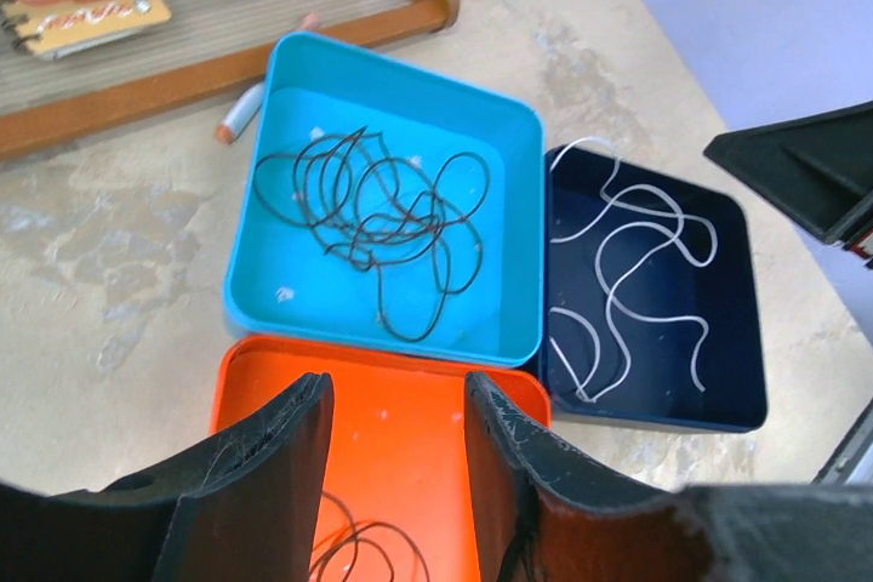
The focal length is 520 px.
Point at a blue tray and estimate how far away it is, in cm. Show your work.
Location: (342, 90)
Edges: (249, 179), (544, 217)
Size in the image = √((544 - 249)² + (217 - 179)²) = 297 px
Actual size ≈ 19.3 cm
Distance = focal length · actual size / size in the image = 520 · 19.3 / 297 = 33.8 cm
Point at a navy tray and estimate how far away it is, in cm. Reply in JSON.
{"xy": [671, 287], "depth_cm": 43.8}
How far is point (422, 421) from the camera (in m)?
0.34
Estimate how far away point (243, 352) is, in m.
0.28
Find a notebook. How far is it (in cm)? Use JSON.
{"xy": [57, 27], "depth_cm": 28.9}
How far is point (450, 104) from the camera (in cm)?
36.6
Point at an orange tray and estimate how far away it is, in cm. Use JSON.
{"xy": [395, 463], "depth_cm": 32.2}
